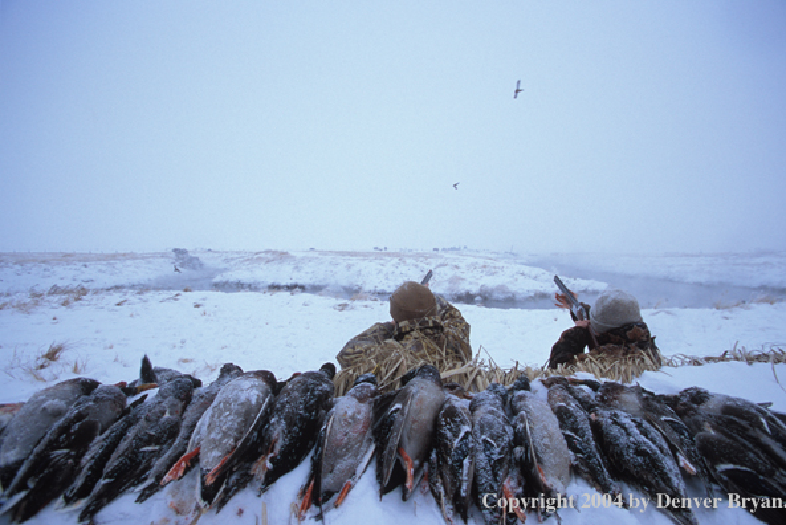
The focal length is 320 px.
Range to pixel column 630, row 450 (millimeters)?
698 mm.
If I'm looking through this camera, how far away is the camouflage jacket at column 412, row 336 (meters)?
Approximately 1.346 m.
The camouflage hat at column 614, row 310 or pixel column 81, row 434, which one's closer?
Closer: pixel column 81, row 434
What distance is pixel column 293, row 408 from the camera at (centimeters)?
Estimated at 76.9 cm.
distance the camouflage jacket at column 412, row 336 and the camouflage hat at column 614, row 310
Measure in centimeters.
Estimated: 98.1 cm.
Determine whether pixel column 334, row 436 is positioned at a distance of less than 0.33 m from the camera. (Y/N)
N
